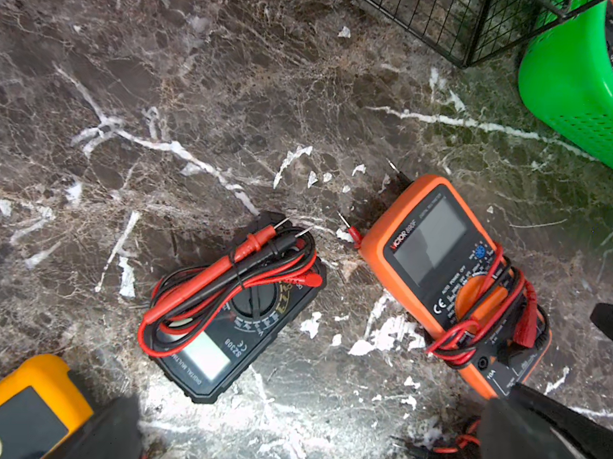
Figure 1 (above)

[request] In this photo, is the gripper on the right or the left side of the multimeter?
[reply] right
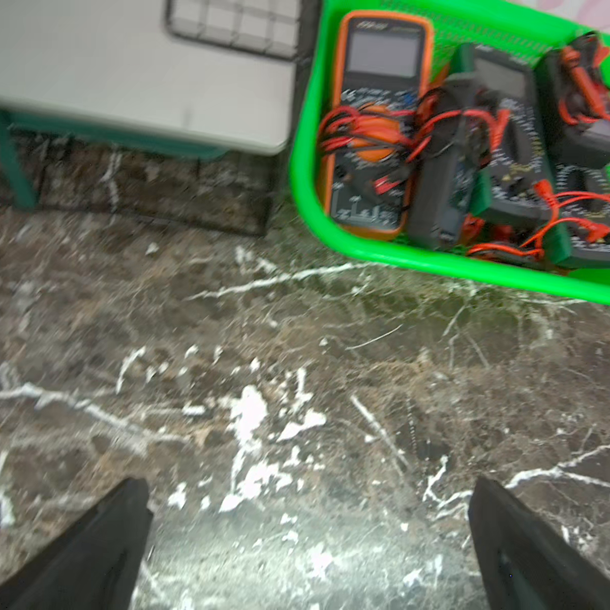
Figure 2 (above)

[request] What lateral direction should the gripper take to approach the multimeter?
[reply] right
